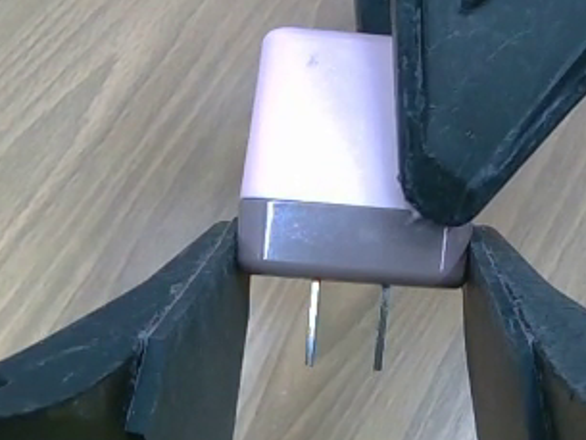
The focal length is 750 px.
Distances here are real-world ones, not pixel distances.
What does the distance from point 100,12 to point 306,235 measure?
0.23 meters

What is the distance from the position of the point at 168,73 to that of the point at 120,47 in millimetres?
24

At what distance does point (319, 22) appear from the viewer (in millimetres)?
333

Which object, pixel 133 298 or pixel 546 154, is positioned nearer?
pixel 133 298

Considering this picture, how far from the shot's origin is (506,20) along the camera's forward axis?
0.350ft

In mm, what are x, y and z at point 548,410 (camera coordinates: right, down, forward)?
(20, 15, 59)

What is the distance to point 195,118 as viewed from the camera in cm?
31.4

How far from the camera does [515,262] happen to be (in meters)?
0.12

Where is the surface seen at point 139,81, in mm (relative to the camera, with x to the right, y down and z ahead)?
(-63, -58, 319)

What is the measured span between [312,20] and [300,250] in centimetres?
22.4

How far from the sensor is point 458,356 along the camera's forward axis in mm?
286

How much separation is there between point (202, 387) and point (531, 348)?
0.04m

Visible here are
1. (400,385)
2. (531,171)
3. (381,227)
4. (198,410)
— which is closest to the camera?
(198,410)

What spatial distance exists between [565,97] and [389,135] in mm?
33

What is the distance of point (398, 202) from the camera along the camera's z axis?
0.13 meters

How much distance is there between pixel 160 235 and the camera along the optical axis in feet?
0.97

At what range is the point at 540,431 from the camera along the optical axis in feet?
0.20

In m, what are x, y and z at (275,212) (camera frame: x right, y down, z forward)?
(-0.003, -0.001, 0.130)

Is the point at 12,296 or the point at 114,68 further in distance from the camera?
the point at 114,68

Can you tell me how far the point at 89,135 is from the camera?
309 mm

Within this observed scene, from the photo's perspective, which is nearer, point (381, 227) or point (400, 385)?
point (381, 227)

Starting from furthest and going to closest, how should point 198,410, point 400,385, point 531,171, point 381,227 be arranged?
point 531,171, point 400,385, point 381,227, point 198,410

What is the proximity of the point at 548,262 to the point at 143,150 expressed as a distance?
0.557 ft
